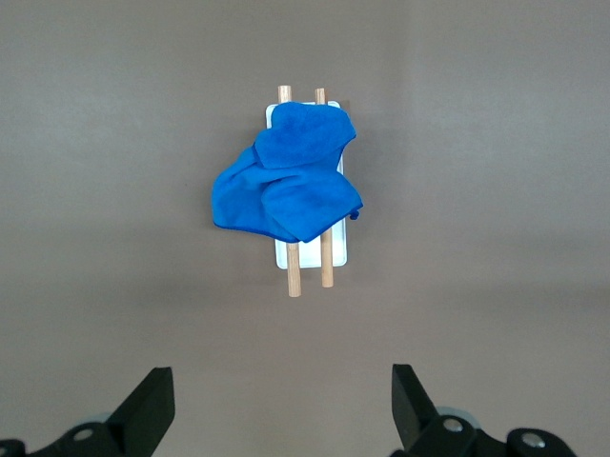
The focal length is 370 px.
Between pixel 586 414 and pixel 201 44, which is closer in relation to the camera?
pixel 201 44

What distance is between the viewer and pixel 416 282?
566mm

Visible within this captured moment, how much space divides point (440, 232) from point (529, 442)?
1.592 feet

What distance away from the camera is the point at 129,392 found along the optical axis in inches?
23.51

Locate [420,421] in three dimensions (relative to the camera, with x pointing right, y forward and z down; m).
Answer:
(0.035, 0.113, 0.058)

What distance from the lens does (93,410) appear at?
1.978 ft

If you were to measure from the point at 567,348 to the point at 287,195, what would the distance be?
20.51 inches

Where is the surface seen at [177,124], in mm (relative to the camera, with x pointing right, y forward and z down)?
(-188, 531, -156)

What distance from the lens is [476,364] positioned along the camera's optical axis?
58.7 cm

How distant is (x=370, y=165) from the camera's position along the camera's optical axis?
1.768 ft

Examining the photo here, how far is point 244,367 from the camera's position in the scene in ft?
1.936

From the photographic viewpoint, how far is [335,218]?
0.429m

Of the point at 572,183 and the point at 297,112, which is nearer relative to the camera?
the point at 297,112

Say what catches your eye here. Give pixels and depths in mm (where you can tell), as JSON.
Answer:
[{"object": "bright blue towel", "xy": [287, 185], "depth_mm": 404}, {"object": "rack", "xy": [335, 248]}]

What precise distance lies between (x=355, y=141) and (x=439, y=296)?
27.0 centimetres

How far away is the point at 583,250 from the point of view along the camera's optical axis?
21.91 inches

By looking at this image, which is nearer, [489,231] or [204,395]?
[489,231]

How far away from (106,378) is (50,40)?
20.21 inches
